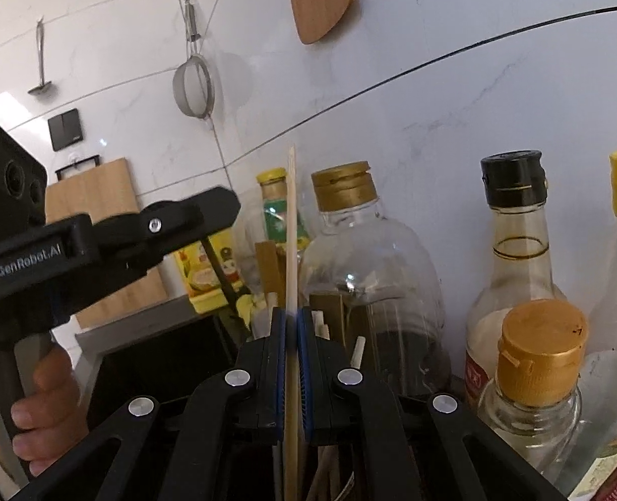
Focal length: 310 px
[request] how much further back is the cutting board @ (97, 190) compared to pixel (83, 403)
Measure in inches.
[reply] 7.7 inches
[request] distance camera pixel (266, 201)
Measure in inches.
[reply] 15.0 inches
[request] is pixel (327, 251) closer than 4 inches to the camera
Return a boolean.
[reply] false
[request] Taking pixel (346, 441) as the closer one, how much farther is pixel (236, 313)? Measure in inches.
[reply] 22.6 inches
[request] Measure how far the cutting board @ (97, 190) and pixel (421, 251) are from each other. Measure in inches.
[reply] 27.9 inches
